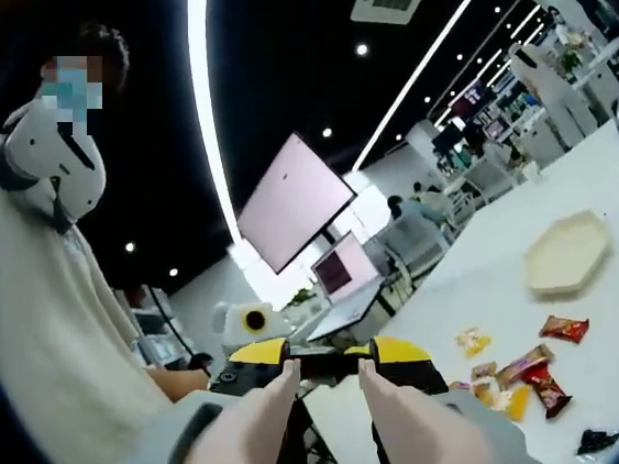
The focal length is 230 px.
### The spot at pixel <223, 145> from the large screen at <293, 201>, distance?
Just about 2.32 m.

### what depth is the large screen at <293, 201> at
The depth is 0.96 m.

### Give an estimate of the distance between the spot at pixel <379, 390> and the spot at pixel <465, 186>.
Approximately 3.85 m.

### Pick the farther one: the spot at pixel <379, 390> or the spot at pixel <417, 94>.
Probably the spot at pixel <417, 94>.

### Okay, how far behind the spot at pixel <260, 369> does the spot at pixel <505, 162> sit?
Close to 1.35 m.

### distance the spot at pixel <417, 94> and the spot at pixel <217, 76>
Close to 4.53 m.

### Please tell me whether the spot at pixel <217, 76> or the spot at pixel <465, 186> is farther from the camera.
I think the spot at pixel <465, 186>.

### i need the depth for the spot at pixel <223, 145>
Depth: 2.76 m.

